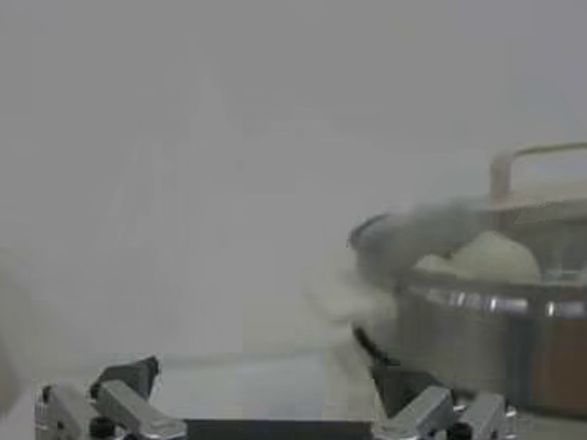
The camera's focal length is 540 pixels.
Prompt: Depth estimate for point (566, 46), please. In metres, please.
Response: 0.700

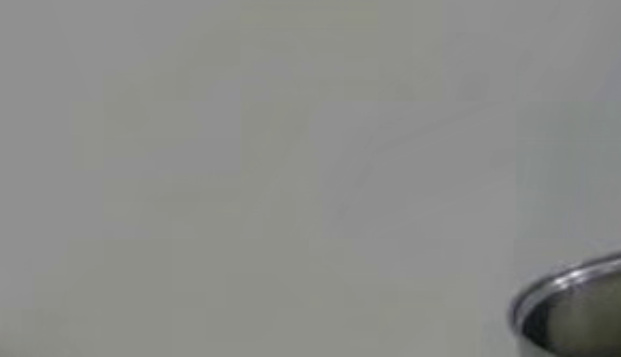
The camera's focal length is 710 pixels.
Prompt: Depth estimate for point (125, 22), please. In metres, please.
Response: 0.677

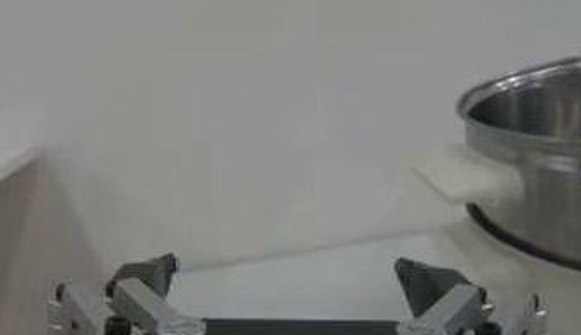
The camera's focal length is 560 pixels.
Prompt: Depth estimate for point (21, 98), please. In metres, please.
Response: 0.703

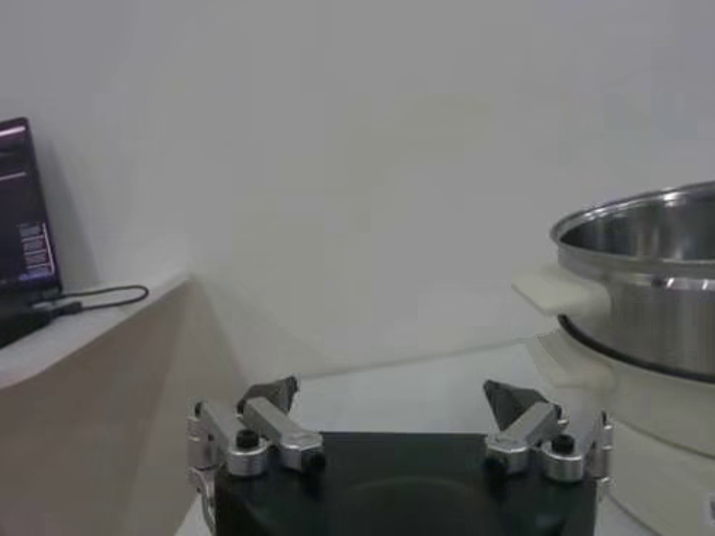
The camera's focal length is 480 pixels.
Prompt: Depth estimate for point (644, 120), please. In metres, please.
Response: 0.617

